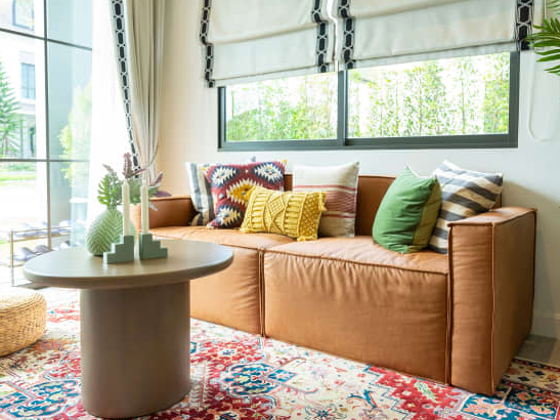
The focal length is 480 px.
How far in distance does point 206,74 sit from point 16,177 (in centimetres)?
148

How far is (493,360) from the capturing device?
67.8 inches

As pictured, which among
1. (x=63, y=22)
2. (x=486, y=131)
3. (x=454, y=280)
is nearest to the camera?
(x=454, y=280)

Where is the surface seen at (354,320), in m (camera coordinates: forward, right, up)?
(2.04, 0.32, -0.47)

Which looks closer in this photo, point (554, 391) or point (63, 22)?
point (554, 391)

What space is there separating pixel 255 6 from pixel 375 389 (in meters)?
2.60

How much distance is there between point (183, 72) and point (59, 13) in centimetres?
93

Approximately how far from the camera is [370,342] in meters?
2.02

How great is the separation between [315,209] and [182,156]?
5.43ft

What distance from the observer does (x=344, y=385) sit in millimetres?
1860

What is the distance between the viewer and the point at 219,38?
349 cm

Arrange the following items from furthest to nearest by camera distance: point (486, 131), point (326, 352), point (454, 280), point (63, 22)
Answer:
1. point (63, 22)
2. point (486, 131)
3. point (326, 352)
4. point (454, 280)

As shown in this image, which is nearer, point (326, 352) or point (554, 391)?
point (554, 391)

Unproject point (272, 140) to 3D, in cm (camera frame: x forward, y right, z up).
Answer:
(340, -5, 49)

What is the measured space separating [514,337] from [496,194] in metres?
0.63

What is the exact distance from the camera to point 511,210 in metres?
2.11

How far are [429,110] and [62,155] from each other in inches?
97.3

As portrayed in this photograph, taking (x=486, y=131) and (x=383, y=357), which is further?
(x=486, y=131)

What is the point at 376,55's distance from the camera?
2796 mm

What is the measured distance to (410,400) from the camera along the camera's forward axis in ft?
5.70

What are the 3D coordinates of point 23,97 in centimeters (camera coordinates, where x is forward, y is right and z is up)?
(318, -167, 73)

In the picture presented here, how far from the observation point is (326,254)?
215cm

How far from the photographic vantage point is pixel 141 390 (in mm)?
1650
